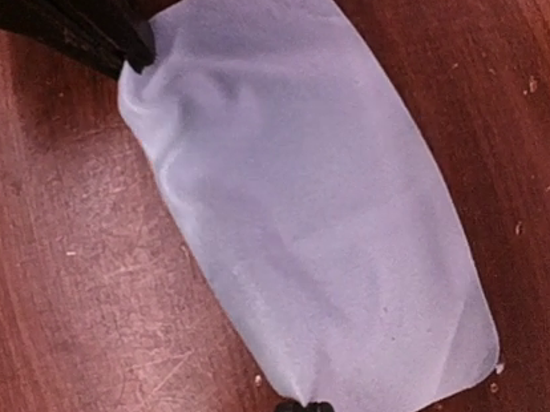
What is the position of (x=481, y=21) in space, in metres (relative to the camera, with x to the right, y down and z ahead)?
(0.064, -0.057, 0.121)

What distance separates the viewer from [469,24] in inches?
4.79

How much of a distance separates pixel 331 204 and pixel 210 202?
31 mm

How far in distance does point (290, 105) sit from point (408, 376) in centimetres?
8.0

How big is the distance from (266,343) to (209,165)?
0.049 m

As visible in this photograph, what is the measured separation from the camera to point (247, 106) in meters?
0.120

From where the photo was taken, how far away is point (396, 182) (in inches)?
4.63

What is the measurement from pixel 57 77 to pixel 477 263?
13.6 centimetres

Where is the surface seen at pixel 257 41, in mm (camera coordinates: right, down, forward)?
(-5, -46, 122)

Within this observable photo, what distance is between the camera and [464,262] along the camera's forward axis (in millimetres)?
115

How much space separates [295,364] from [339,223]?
0.038 metres

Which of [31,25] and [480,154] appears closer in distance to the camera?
[31,25]

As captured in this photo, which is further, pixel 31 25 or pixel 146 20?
pixel 146 20

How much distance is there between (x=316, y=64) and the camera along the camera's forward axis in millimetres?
121

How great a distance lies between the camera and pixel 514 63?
4.73 inches

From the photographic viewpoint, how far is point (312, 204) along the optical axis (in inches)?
4.61

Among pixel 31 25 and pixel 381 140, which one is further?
pixel 381 140

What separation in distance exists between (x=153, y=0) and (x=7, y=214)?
0.080 meters

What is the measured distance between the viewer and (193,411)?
0.116 metres

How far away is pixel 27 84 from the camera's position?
0.126 m

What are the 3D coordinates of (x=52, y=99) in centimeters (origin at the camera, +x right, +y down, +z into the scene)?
(-6.9, -3.2, 12.5)
